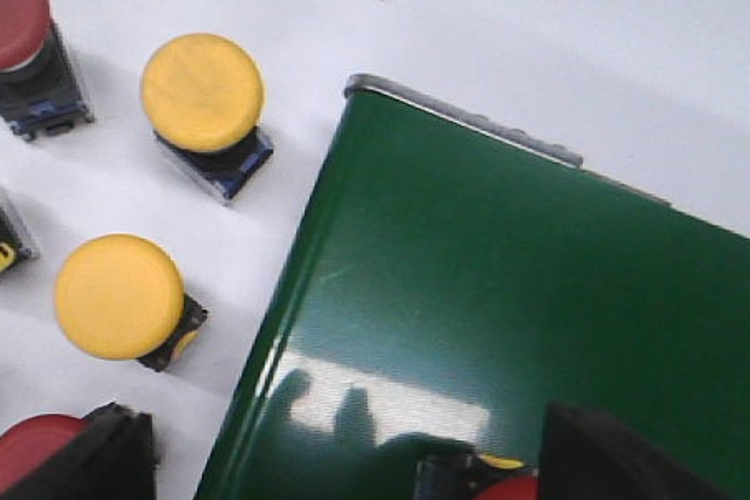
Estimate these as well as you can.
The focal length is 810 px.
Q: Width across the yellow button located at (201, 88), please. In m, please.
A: 0.038 m
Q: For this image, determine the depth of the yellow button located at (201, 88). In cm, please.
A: 25.5 cm
